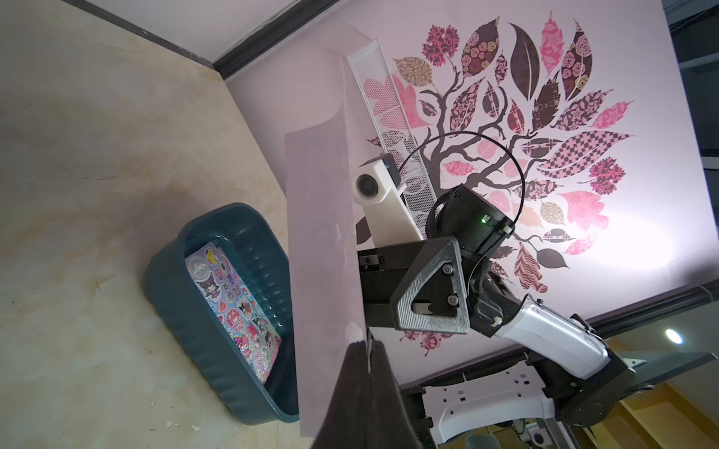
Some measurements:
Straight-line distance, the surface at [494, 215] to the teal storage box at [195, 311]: 12.3 inches.
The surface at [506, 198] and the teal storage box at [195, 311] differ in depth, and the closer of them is the teal storage box at [195, 311].
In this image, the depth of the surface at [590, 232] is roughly 26.5 inches.
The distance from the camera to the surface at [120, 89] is 12.7 inches.
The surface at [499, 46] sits 23.4 inches from the camera.
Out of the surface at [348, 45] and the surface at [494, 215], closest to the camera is the surface at [494, 215].
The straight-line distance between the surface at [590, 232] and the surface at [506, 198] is 9.6 inches.
